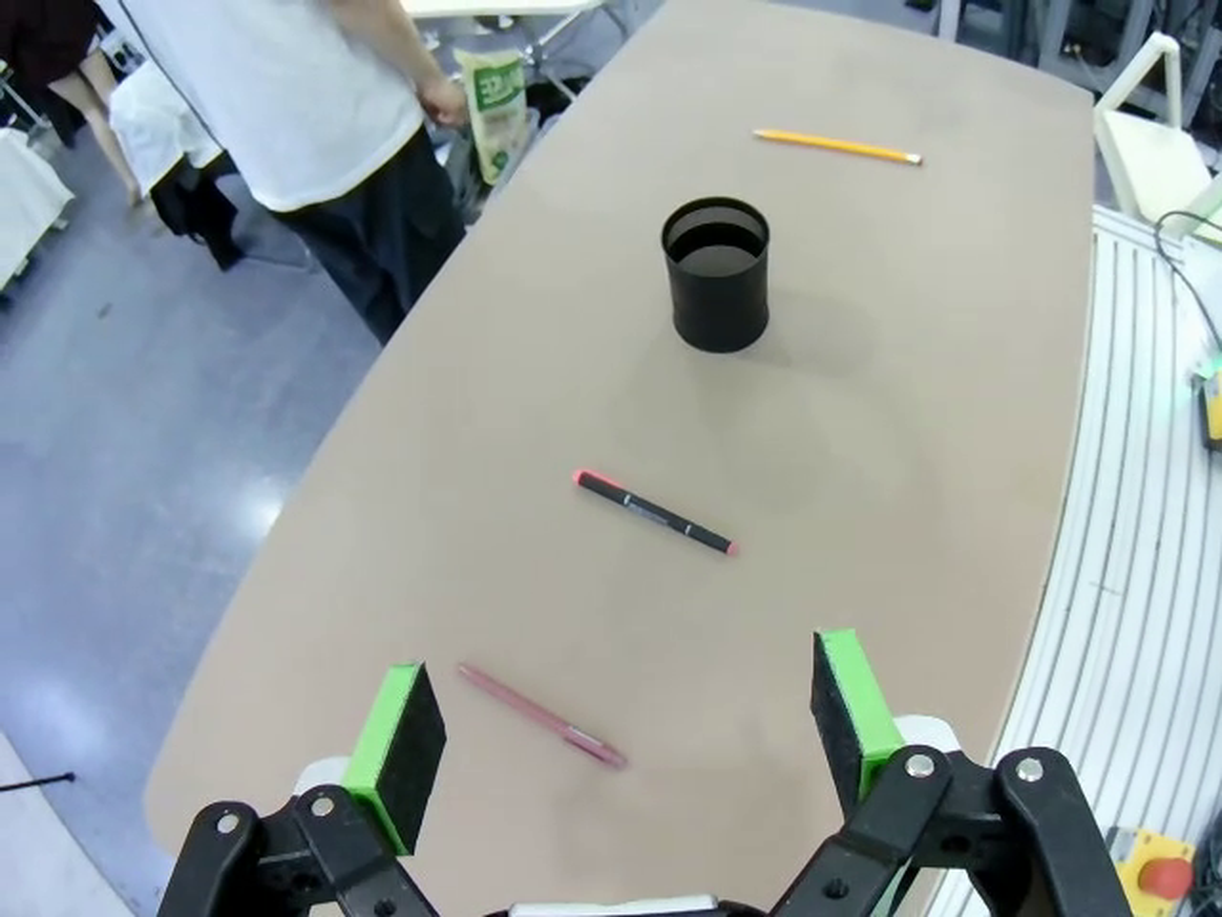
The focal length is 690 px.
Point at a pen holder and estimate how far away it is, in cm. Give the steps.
Pixel: (715, 239)
Edges: (715, 197), (715, 352)
Span in pixels = 352 − 197 = 155 px
Actual span ≈ 12.7 cm
Depth = focal length × actual span / span in pixels = 690 × 12.7 / 155 = 56.5 cm
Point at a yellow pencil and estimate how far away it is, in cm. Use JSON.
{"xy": [766, 134], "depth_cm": 66.6}
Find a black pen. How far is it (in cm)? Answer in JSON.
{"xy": [587, 478], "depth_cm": 53.2}
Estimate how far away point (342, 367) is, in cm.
188.6
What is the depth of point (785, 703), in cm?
44.6
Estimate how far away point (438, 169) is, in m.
1.06
